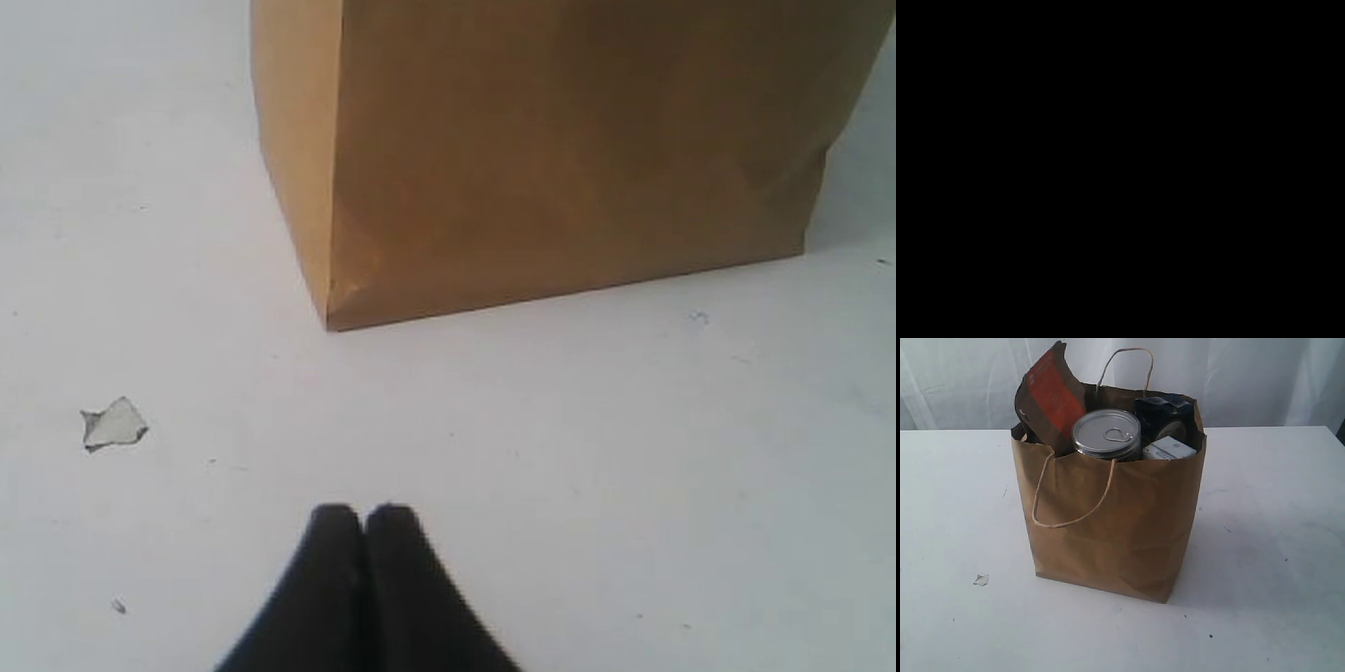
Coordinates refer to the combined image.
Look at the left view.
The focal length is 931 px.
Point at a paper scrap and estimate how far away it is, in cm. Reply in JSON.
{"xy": [110, 425], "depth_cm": 30.6}
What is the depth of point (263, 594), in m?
0.260
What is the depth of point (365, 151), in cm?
29.6
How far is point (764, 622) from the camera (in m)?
0.257
